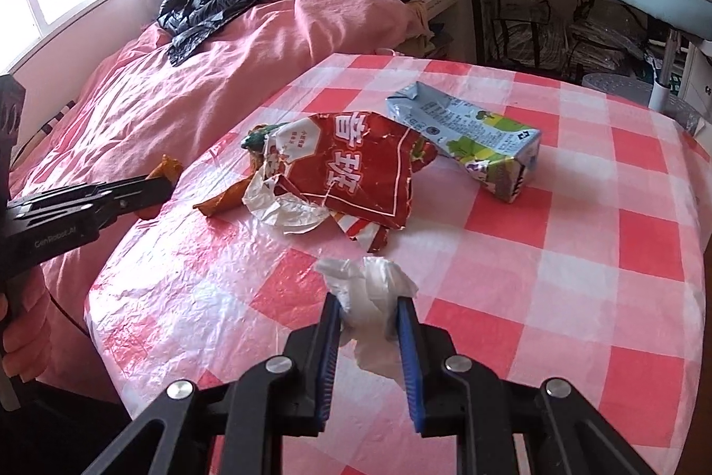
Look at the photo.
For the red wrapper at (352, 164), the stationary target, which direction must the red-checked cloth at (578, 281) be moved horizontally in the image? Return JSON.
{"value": "left"}
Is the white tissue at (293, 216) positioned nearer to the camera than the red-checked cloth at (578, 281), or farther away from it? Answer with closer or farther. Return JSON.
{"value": "farther"}
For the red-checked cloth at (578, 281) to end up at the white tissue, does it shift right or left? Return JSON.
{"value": "left"}
